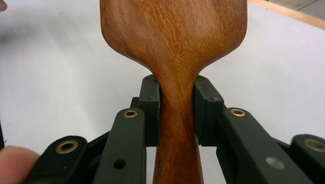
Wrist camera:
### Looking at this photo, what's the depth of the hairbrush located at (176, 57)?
9.4 cm.

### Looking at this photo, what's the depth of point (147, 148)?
16.5 cm.

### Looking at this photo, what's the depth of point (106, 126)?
18.0 cm.

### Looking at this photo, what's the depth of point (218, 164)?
15.4 cm.

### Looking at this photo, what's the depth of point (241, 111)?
7.5 cm.

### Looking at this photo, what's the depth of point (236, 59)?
25.3 cm.

